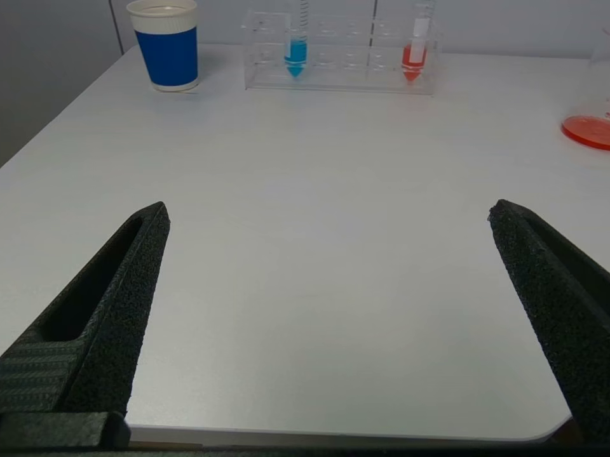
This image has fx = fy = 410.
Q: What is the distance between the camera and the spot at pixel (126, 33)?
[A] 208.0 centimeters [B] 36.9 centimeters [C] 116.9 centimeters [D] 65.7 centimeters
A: D
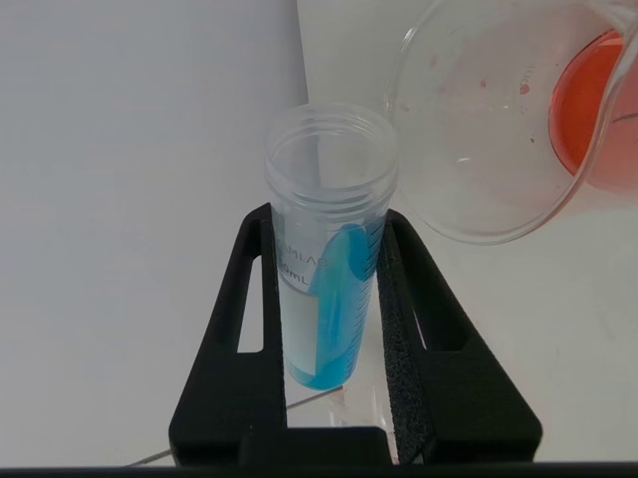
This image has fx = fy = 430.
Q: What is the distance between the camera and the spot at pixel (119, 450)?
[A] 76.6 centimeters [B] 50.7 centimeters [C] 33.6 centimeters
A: C
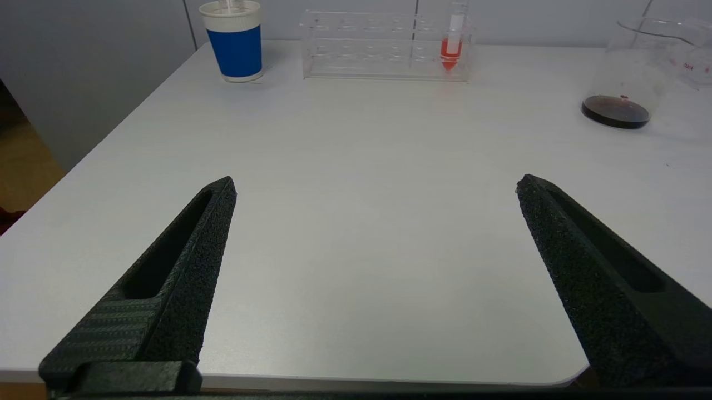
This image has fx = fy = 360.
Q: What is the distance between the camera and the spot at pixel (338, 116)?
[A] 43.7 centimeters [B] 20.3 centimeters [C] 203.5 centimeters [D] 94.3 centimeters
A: A
